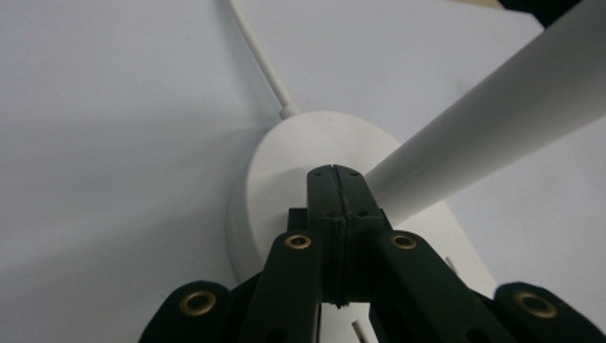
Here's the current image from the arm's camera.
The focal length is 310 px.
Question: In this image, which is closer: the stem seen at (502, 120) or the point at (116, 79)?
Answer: stem seen at (502, 120)

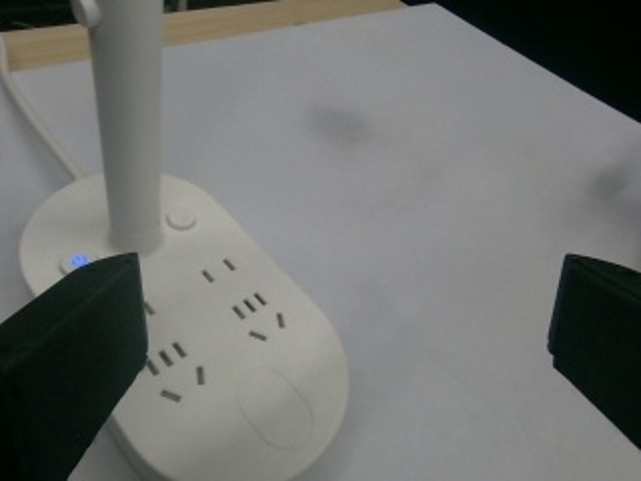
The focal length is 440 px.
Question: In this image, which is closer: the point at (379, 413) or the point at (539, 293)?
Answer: point at (379, 413)

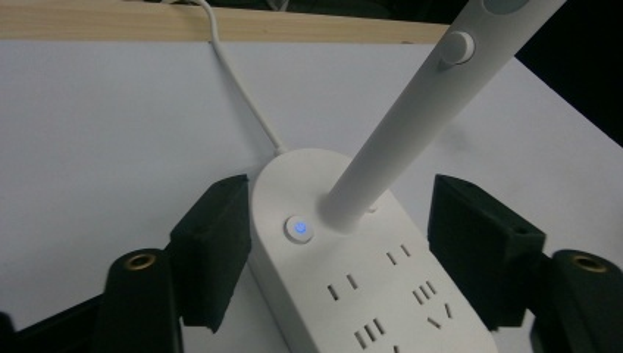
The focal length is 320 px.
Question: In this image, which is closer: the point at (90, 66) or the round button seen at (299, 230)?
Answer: round button seen at (299, 230)

